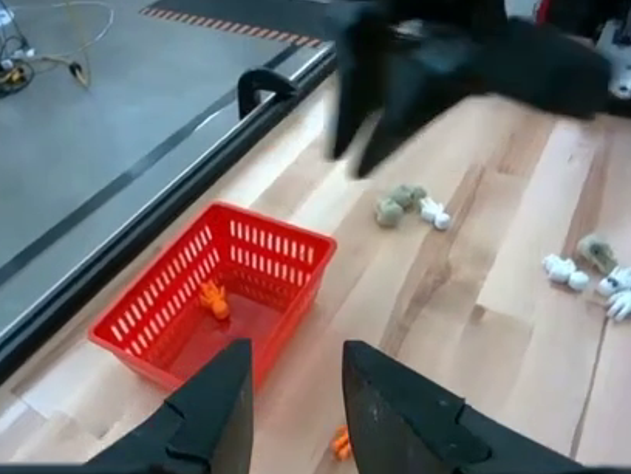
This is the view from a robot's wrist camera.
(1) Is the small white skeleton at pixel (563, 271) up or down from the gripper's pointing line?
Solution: Down
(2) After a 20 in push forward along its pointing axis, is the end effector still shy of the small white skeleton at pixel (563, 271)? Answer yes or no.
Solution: No
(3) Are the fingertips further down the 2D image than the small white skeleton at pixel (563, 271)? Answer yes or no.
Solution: Yes
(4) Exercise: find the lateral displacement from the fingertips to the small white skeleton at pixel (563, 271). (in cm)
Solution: Right 22.9 cm
